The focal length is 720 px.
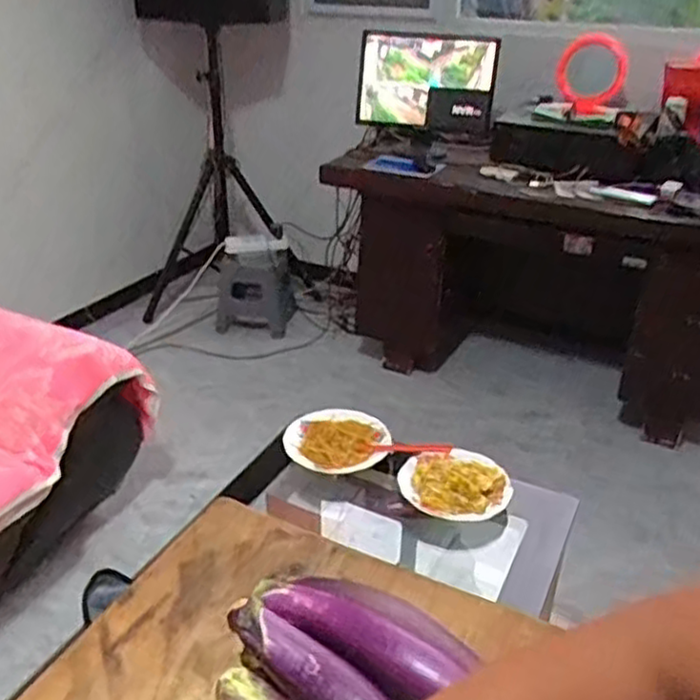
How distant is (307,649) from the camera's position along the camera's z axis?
1.748 feet

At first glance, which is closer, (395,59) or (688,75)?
(395,59)

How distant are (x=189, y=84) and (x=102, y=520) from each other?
1584mm

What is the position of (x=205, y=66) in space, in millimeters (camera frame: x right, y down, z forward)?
(-501, -983, 2499)

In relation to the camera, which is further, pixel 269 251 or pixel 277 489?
pixel 269 251

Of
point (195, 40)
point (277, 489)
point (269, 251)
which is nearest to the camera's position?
point (277, 489)

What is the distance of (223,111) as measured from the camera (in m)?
2.64

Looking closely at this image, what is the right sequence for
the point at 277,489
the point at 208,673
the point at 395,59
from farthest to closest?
the point at 395,59, the point at 277,489, the point at 208,673

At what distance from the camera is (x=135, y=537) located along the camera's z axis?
5.946ft

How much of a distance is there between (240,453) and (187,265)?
1014 mm

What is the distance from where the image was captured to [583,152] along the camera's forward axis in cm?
229.5

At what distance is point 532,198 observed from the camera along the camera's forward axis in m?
2.11

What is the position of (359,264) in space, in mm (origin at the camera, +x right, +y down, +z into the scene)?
(34, -320, 2698)

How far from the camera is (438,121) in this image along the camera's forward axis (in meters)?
2.27

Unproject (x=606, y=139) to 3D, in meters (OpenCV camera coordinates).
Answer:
(0.826, -0.678, 2.330)

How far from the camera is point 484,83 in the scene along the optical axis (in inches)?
87.99

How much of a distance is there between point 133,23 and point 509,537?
2.06 meters

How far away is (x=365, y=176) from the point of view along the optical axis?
225.0 centimetres

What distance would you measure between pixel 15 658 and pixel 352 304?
1774 mm

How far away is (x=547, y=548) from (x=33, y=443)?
1053 millimetres

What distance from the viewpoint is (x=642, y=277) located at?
2.21 meters

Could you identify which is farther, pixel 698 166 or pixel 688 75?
pixel 688 75

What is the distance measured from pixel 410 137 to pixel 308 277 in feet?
2.81
